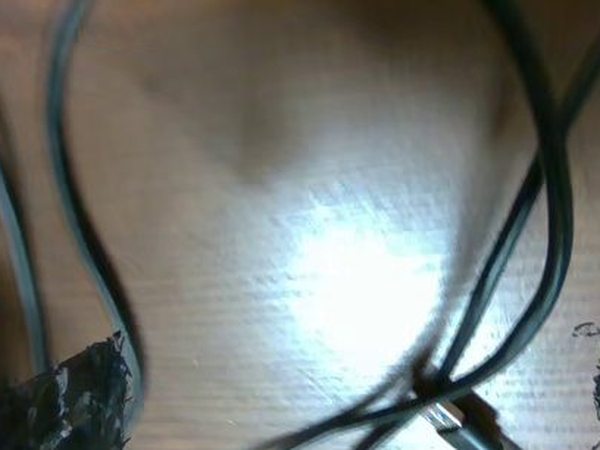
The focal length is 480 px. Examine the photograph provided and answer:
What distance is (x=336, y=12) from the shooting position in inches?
4.80

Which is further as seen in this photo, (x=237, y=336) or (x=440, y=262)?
(x=237, y=336)

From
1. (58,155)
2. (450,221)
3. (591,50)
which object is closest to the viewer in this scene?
(591,50)

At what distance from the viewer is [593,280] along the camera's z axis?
13.3 centimetres

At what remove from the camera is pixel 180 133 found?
144 mm

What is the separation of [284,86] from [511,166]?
6.7 cm

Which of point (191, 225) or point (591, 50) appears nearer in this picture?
point (591, 50)

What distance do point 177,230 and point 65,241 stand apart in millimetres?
41

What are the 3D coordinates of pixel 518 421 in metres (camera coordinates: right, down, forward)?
(0.075, 0.067, 0.157)

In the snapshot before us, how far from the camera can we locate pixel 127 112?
0.145 metres

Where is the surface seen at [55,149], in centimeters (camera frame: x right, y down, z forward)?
(-7.5, -2.4, 15.6)

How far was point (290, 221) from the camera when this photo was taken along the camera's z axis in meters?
0.147

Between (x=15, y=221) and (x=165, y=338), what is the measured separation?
0.063 meters

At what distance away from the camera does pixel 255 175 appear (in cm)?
14.4

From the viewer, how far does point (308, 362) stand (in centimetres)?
16.6

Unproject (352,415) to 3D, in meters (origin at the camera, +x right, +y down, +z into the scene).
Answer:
(0.019, 0.068, 0.171)

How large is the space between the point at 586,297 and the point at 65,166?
0.166 metres

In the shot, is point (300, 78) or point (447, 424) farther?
point (447, 424)

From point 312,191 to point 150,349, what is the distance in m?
0.087

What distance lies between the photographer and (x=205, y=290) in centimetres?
16.4

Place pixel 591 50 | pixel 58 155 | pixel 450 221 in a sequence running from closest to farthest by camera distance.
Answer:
pixel 591 50, pixel 450 221, pixel 58 155

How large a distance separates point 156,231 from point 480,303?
0.345 feet

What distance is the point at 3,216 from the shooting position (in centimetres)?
17.0
